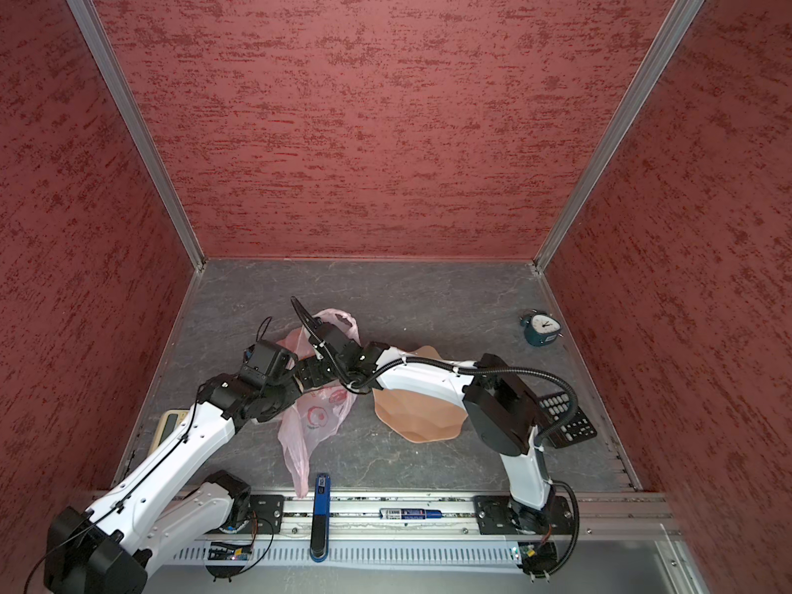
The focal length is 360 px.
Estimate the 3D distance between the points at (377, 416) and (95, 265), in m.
0.708
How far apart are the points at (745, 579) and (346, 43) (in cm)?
124.6
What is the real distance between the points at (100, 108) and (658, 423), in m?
1.423
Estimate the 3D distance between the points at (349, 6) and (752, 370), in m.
0.989
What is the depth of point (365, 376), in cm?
65.5
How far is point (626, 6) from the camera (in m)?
0.727
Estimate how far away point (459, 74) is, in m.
0.815
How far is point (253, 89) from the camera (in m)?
0.843
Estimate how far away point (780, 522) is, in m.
0.569
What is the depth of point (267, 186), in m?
1.046
